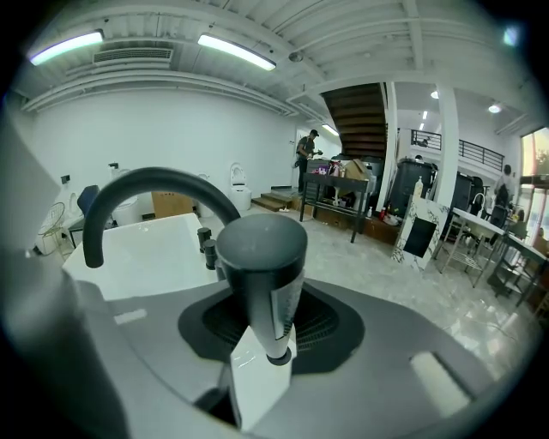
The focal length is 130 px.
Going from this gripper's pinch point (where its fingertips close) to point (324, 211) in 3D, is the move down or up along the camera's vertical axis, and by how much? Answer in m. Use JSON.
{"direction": "up", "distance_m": 0.127}

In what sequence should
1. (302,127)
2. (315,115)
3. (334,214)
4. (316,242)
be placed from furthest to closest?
1. (302,127)
2. (315,115)
3. (334,214)
4. (316,242)

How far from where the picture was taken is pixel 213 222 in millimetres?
2116

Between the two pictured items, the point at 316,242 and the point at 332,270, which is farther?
the point at 316,242

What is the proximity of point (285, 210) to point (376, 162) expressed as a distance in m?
2.33

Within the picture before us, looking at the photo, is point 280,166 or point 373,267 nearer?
point 373,267

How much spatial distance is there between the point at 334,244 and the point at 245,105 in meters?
3.53

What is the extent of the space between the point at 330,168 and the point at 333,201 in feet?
2.17

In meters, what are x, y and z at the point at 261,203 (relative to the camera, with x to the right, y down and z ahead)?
(-0.310, -0.275, 3.079)

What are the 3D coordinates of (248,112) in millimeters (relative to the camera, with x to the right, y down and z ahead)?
(-635, -2519, 2679)

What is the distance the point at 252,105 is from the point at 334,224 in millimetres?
3394

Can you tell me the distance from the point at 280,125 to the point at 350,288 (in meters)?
4.11

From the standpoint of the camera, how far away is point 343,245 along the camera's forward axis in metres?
1.62

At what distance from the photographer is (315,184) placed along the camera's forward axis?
2541 mm

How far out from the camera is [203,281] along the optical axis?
0.33 metres

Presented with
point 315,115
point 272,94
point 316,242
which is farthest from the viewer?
point 315,115

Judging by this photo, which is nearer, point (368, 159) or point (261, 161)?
point (368, 159)

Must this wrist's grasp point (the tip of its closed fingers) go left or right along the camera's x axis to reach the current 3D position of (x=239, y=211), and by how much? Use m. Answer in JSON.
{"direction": "left", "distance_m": 0.731}

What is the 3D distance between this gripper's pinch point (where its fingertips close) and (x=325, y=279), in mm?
1204

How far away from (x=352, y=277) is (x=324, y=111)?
4413 mm

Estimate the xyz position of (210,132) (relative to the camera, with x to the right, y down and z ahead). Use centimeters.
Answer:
(-134.8, -175.5, 232.3)

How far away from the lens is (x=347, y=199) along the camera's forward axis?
7.542ft

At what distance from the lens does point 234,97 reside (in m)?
2.24

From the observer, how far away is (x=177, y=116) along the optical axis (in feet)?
5.87

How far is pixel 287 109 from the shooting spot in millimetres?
2917

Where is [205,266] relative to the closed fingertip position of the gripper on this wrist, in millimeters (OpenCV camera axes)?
(-218, 115, 275)

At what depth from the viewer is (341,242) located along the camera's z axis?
170.3 cm
